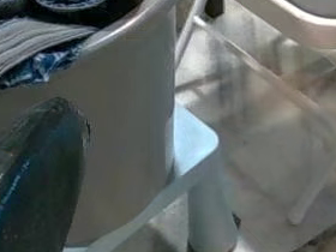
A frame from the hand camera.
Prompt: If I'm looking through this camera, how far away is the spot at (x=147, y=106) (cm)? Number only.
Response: 45.2

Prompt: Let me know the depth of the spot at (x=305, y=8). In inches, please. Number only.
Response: 23.8

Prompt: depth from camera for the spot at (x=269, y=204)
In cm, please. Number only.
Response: 90.4

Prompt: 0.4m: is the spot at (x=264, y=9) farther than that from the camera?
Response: Yes

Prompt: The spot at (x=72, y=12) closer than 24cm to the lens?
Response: No

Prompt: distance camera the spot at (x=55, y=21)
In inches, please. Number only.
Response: 13.5

